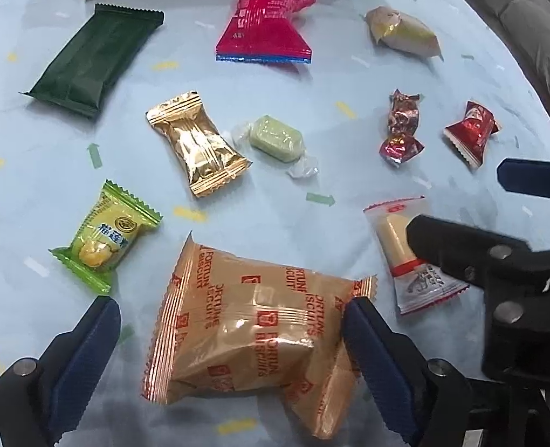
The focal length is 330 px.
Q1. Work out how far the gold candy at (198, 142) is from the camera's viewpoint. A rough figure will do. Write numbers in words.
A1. one hundred forty-nine millimetres

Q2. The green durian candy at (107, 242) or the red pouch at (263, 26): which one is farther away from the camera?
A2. the red pouch

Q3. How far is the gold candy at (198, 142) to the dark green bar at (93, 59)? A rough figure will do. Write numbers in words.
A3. eighty-five millimetres

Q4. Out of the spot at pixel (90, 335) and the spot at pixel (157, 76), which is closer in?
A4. the spot at pixel (90, 335)

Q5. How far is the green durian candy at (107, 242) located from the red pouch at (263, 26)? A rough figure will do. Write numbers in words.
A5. one hundred forty-seven millimetres

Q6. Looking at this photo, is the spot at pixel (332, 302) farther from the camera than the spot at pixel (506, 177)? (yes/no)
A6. no

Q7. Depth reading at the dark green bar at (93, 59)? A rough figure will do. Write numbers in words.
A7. one hundred fifty millimetres

